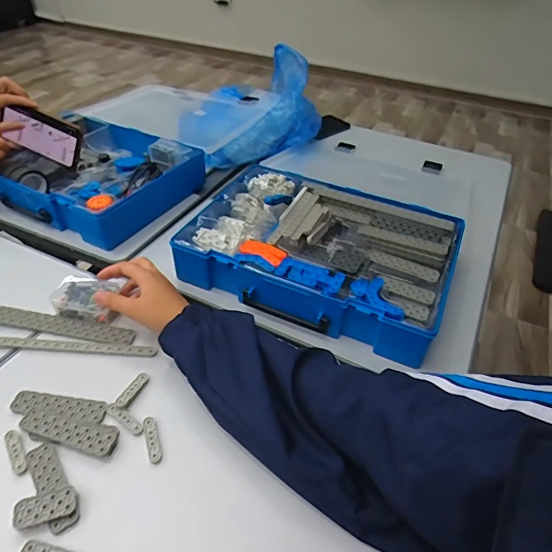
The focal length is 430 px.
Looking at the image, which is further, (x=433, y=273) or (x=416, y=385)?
(x=433, y=273)

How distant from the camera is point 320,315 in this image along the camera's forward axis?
0.517m

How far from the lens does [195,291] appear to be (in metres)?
0.595

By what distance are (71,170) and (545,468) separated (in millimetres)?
794

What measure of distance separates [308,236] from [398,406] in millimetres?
295

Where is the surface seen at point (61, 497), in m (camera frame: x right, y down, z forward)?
(-0.191, 0.198, 0.380)

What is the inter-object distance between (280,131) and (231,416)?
2.064ft

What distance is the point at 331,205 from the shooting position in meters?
0.671

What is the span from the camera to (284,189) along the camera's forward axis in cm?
69.7

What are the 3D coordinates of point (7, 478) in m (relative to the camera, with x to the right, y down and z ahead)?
(-0.253, 0.191, 0.402)

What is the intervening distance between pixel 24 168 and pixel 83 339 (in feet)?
1.291

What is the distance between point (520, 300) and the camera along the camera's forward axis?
147.1 centimetres

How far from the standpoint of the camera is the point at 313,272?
542 millimetres

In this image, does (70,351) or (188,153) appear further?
(188,153)

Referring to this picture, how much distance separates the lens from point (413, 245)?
0.591 m

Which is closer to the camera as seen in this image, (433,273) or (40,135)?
(433,273)

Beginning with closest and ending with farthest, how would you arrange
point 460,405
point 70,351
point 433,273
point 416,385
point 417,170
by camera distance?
point 460,405
point 416,385
point 70,351
point 433,273
point 417,170

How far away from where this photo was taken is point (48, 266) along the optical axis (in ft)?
2.056

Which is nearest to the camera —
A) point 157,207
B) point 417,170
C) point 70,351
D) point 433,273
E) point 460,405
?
point 460,405

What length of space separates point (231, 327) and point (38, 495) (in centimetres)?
23.5

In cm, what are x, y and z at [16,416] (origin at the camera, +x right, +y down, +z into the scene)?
(-27.1, 14.7, 44.7)

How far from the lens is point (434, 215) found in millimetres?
641

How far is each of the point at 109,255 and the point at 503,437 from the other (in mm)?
571
